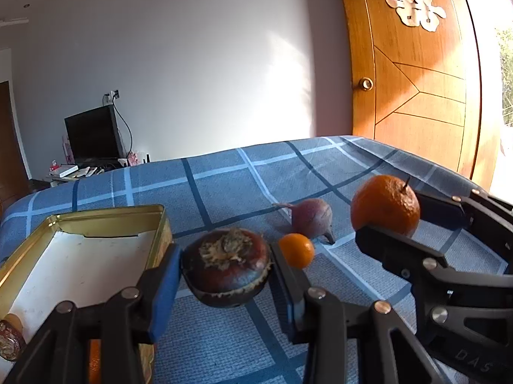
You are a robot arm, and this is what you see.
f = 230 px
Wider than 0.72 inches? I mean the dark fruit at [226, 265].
Yes
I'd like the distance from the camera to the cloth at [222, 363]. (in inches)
5.3
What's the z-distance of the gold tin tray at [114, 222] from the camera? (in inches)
11.1
